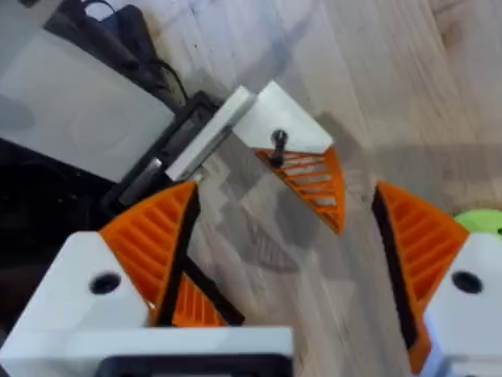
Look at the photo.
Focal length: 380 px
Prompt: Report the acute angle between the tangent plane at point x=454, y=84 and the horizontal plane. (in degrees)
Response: 0

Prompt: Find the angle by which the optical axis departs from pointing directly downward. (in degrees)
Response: 22

